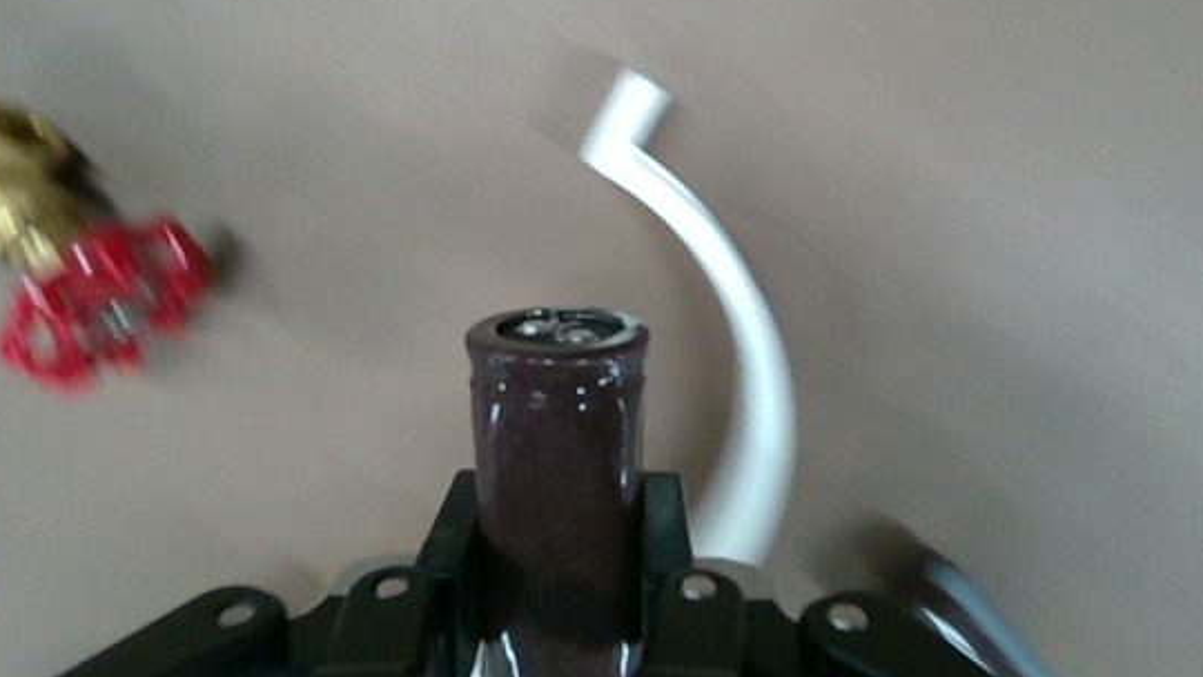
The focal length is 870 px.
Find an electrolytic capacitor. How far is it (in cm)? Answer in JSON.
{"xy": [558, 537], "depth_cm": 13.2}
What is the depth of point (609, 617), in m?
0.135
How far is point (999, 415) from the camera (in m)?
0.246
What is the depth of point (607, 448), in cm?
13.2
